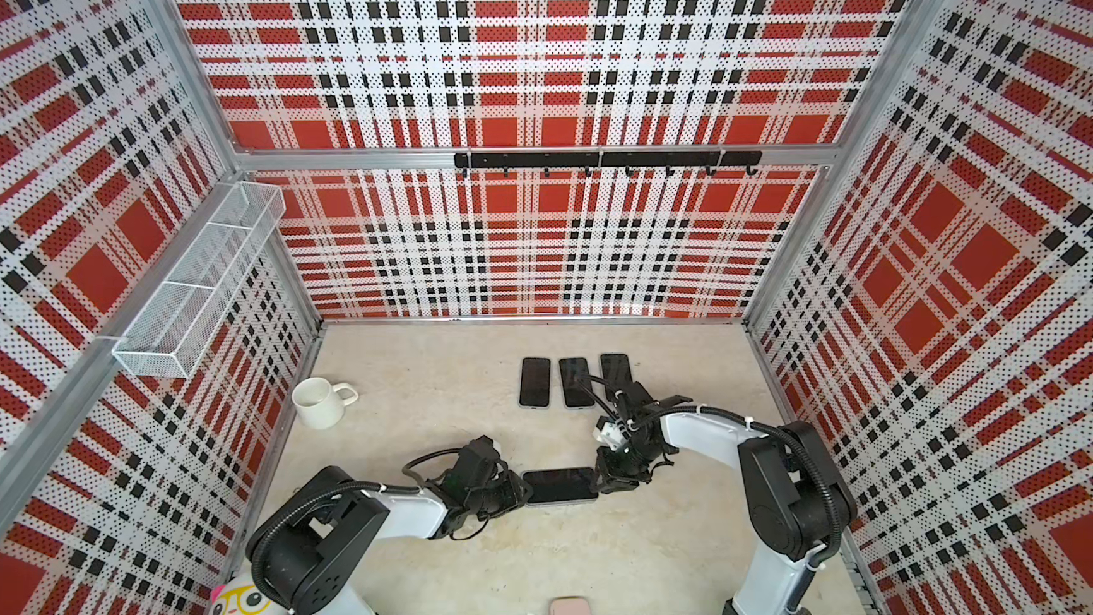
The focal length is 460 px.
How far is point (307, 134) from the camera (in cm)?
89.0
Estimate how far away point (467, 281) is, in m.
1.200
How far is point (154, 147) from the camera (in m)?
0.731
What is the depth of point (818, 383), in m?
1.012
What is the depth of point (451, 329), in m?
1.228
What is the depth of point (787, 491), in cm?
50.1
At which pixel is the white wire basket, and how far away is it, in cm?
(167, 333), 69.7 cm
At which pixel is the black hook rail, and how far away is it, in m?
(710, 160), 0.898 m
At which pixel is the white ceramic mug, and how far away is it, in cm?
(319, 403), 97.4 cm
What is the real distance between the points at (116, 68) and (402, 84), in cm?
41.2
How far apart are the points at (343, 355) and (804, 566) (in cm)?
103.8
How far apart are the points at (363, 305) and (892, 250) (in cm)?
115.7
